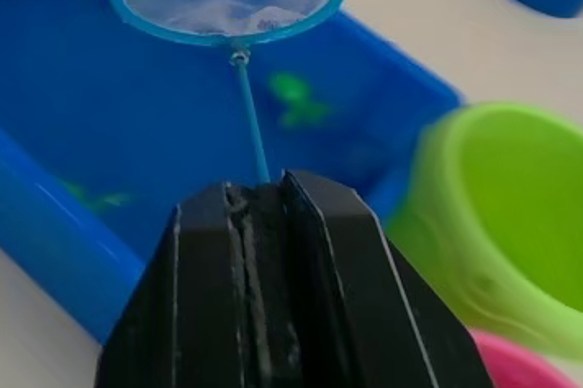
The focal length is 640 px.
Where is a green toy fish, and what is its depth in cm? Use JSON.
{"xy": [292, 90], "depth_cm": 36.9}
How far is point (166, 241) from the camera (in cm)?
7.2
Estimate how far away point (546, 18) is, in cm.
58.2
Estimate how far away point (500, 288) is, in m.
0.248
